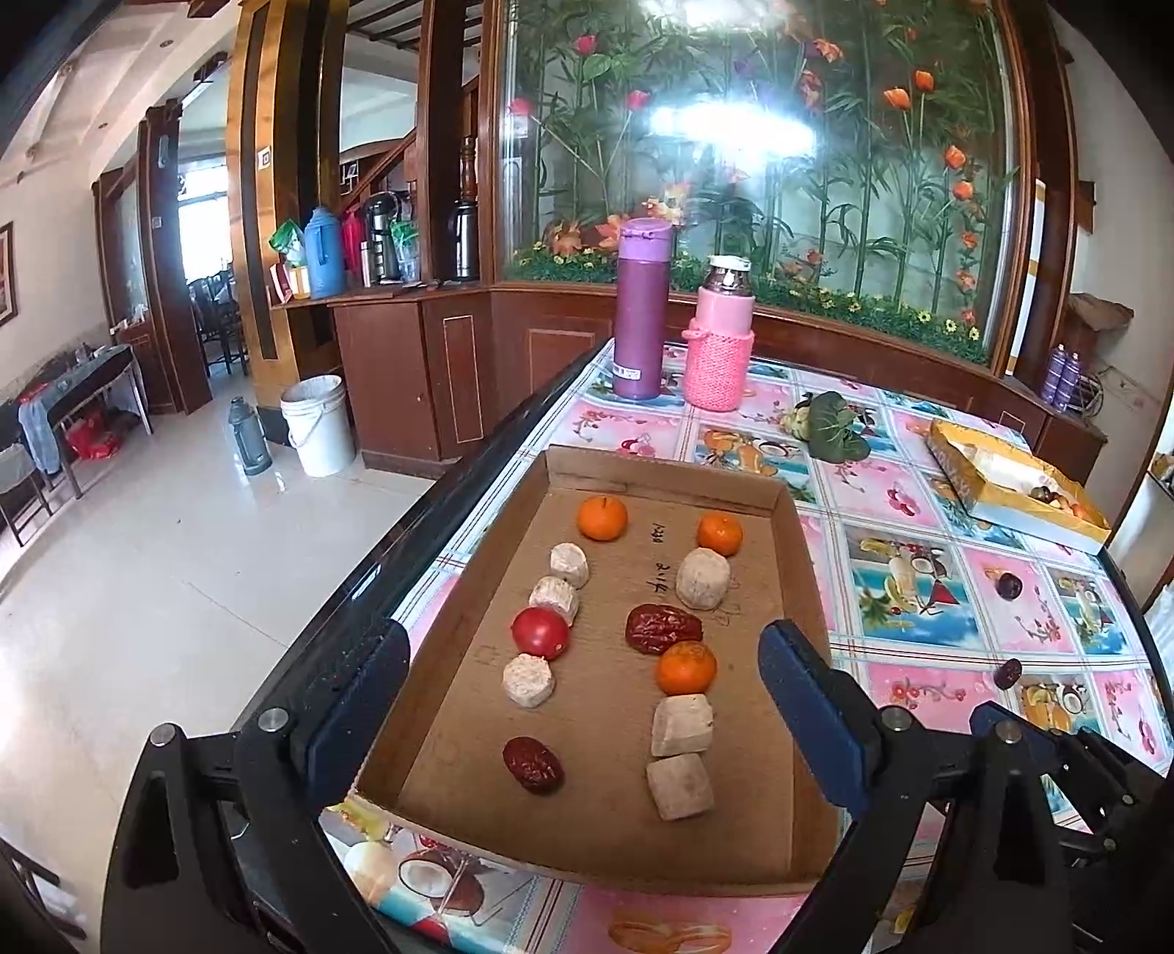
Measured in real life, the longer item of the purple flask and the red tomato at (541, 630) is the purple flask.
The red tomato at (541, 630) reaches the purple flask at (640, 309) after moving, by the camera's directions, 9 centimeters to the right, 29 centimeters up and 26 centimeters forward.
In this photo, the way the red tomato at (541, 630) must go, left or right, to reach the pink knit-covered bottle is right.
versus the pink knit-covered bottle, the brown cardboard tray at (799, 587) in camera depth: closer
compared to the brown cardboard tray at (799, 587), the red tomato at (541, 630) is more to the left in this shot.
